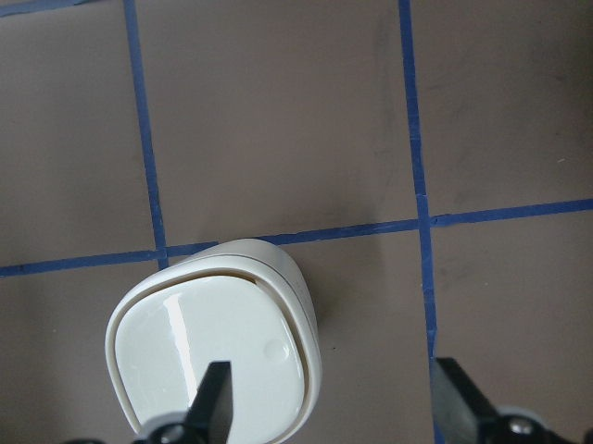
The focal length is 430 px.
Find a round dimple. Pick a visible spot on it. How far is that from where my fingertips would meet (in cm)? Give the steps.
Where the fingertips would meet: pixel (331, 379), depth ≈ 16.0 cm
Round dimple: pixel (276, 351), depth ≈ 26.4 cm
Forward = object depth - fingertip depth = 26.4 - 16.0 = 10.4 cm
Right of the fingertips ≈ -2.7 cm
Down from the fingertips ≈ 2.2 cm
Distance = sqrt(forward^2 + right^2 + down^2) = sqrt(10.4^2 + (-2.7)^2 + 2.2^2) = 11.0 cm
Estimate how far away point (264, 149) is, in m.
0.389
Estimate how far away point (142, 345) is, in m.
0.266
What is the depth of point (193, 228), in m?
0.398
